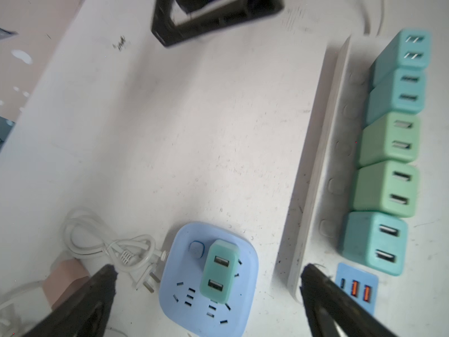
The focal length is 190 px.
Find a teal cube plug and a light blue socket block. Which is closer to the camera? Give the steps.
Teal cube plug: pixel (224, 253), depth ≈ 16.3 cm
Light blue socket block: pixel (196, 236), depth ≈ 21.5 cm
Compare the depths: 16.3 < 21.5
Answer: teal cube plug
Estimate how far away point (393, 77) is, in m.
0.171
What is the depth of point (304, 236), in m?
0.195
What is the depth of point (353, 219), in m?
0.171
